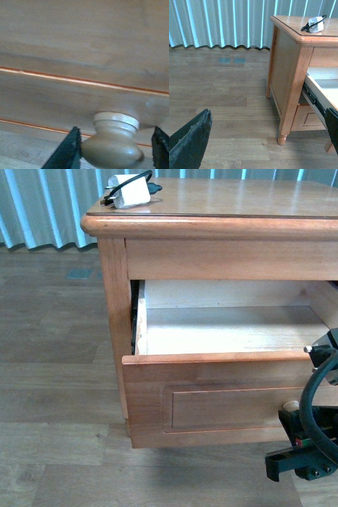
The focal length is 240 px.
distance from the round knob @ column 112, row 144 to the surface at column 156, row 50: 39 millimeters.
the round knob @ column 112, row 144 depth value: 84 millimeters.
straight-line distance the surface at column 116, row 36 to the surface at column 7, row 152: 418 millimeters.
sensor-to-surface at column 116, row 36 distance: 60 millimeters.
